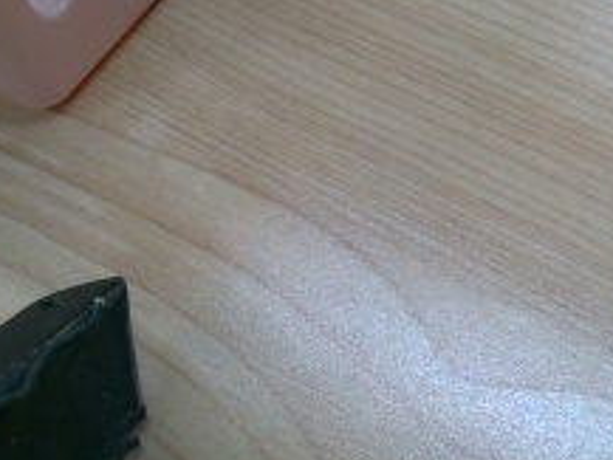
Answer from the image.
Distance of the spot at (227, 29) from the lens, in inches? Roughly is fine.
5 in
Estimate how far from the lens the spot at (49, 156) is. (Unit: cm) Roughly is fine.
12 cm
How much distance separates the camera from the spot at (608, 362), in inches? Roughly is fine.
4 in
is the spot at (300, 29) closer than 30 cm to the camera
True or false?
true
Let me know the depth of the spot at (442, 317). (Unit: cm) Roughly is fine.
10 cm
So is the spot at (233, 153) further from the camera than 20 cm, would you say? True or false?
false
